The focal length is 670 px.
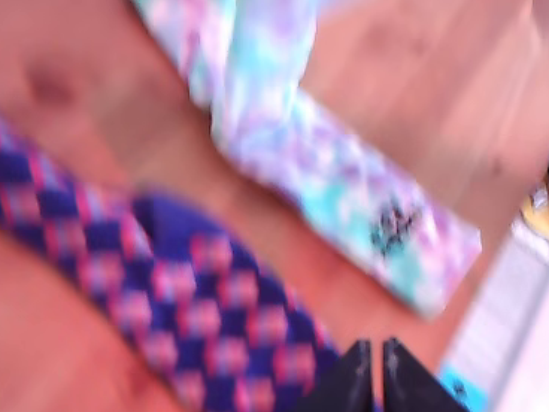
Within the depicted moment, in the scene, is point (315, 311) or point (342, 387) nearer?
point (342, 387)

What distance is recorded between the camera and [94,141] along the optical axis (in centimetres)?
42.3

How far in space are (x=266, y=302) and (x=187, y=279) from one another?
0.046 metres

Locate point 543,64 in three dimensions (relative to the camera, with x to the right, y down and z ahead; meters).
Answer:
(0.232, -0.122, 0.564)

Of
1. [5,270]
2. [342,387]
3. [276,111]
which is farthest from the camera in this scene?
[276,111]

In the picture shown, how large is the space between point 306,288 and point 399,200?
0.287 feet

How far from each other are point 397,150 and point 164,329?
0.692ft

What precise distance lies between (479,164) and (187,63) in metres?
0.224

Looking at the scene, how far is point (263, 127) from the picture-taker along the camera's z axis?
428mm

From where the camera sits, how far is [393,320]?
1.381 ft

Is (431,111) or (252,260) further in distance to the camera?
(431,111)

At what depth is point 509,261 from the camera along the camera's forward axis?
45.9 centimetres

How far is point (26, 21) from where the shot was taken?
0.448m

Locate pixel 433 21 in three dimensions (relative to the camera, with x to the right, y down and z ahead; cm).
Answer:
(13.1, -15.3, 55.0)

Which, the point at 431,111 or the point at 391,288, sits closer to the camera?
the point at 391,288

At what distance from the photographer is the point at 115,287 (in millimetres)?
376

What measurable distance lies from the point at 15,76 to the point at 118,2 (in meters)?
0.090

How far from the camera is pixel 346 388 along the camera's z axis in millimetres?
107

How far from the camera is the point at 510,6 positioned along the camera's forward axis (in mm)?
586

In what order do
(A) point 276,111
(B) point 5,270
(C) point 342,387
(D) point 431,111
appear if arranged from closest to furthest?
(C) point 342,387 → (B) point 5,270 → (A) point 276,111 → (D) point 431,111

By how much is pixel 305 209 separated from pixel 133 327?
123 millimetres

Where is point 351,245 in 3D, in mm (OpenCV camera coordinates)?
(48, 25, 419)

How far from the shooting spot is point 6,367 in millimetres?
356
